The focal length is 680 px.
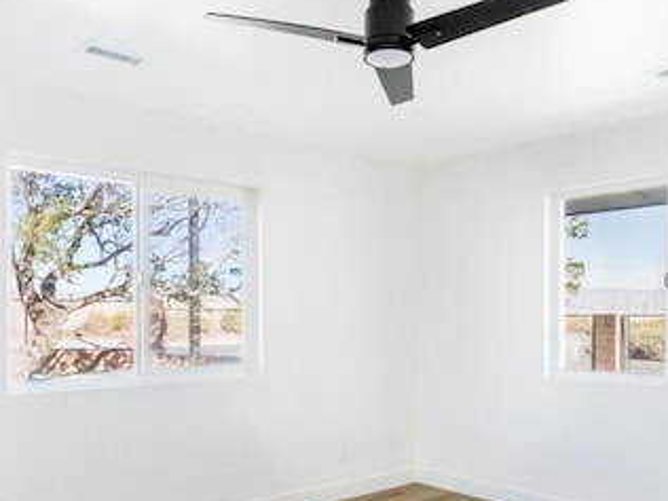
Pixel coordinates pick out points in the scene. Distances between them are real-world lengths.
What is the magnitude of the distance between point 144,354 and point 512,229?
8.41 ft

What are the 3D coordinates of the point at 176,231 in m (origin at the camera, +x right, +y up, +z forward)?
(-0.95, 0.10, 4.14)

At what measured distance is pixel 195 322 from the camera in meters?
4.18

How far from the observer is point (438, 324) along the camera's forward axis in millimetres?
5113

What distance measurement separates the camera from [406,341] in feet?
17.1

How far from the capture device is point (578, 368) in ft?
14.4

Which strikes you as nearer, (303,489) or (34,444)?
(34,444)

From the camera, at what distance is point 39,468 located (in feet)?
11.1

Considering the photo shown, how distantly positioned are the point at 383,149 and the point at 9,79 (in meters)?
2.36

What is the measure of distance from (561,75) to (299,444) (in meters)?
2.75

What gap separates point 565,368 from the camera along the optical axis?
14.6 feet

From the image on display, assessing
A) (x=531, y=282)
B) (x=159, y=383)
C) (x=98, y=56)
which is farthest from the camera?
(x=531, y=282)

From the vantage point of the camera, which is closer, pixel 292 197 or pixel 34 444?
pixel 34 444

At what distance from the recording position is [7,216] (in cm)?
343

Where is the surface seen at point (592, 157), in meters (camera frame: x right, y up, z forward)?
(1.60, 0.55, 4.31)

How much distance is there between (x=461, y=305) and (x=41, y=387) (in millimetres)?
2897

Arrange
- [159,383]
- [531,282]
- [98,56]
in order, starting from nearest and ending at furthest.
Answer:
1. [98,56]
2. [159,383]
3. [531,282]

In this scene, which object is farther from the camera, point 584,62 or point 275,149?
point 275,149

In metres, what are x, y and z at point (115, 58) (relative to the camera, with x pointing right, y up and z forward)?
(-1.00, 0.85, 3.24)

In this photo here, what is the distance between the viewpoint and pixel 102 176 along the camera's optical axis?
3872 mm

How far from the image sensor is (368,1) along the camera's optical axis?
262 cm

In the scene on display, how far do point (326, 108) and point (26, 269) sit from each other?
184 cm

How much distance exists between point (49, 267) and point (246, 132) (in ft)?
4.81
